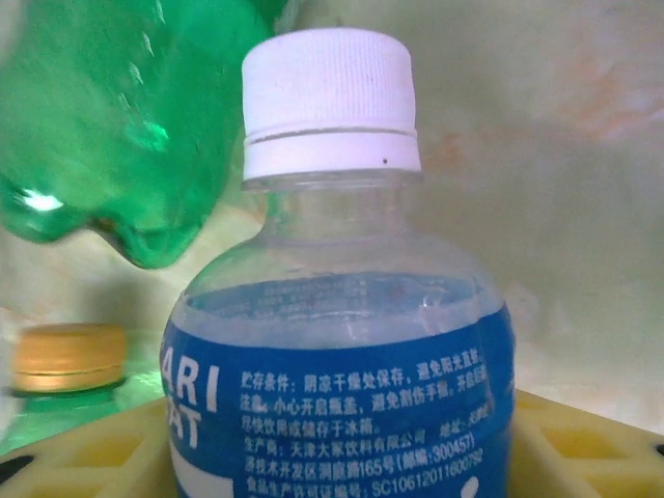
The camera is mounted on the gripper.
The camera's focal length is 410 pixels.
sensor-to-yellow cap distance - 12 centimetres
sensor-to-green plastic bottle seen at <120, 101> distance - 9 centimetres
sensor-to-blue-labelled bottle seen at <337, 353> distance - 5 centimetres
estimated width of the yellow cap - 2 centimetres
